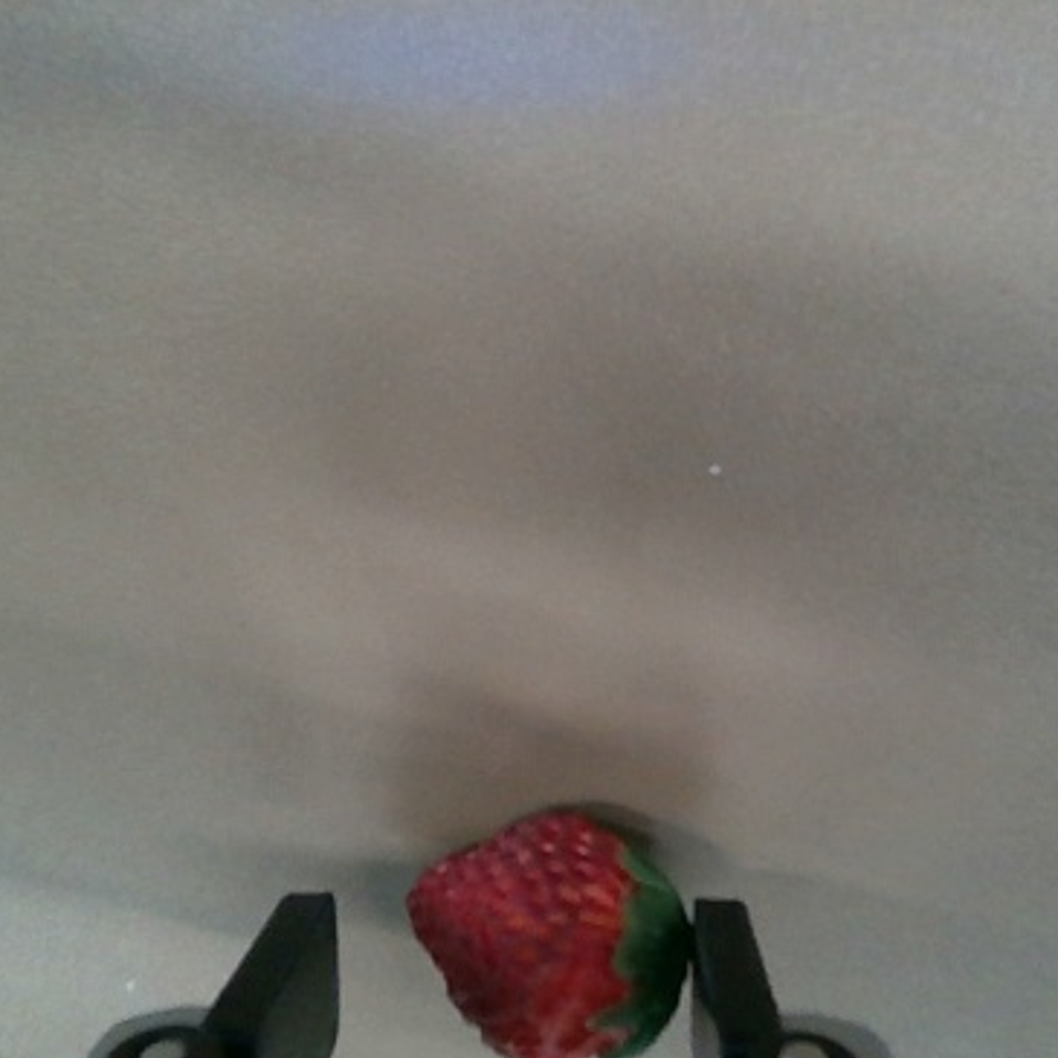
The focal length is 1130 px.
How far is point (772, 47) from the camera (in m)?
0.121
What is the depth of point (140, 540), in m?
0.147
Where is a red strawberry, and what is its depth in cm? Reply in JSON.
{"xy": [549, 923], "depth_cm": 14.2}
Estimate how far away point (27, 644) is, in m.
0.154
